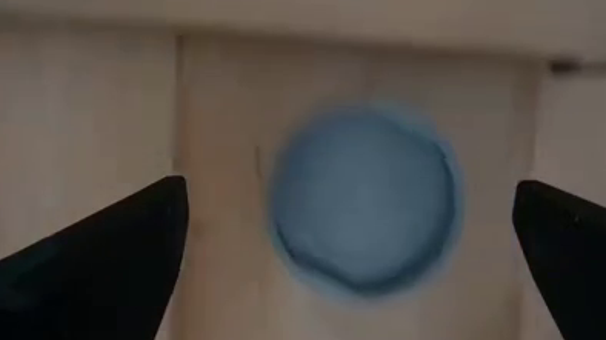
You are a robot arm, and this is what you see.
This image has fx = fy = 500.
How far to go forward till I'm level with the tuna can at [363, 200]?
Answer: 5.4 centimeters
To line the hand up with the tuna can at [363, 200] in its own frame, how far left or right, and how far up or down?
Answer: 0.6 centimeters right, 2.8 centimeters down
